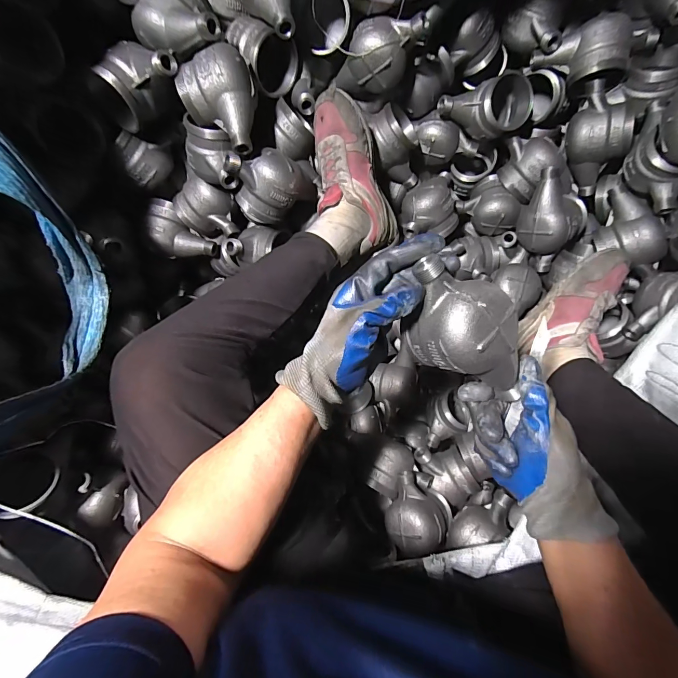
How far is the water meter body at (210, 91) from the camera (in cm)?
45.3
